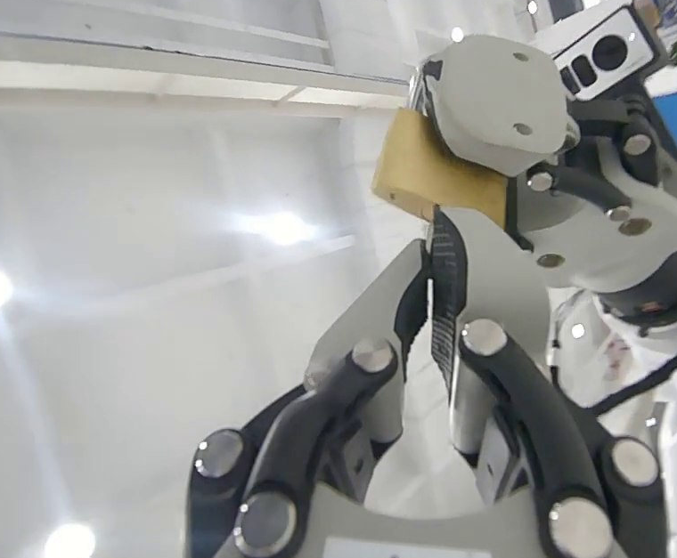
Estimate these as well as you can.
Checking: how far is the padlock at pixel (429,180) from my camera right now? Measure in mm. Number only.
126

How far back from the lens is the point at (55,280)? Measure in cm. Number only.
333.6

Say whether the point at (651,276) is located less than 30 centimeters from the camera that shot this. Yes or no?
yes

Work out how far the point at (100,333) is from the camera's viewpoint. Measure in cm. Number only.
348.2

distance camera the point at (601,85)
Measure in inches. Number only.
7.6

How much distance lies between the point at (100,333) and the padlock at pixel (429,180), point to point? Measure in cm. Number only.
382.2

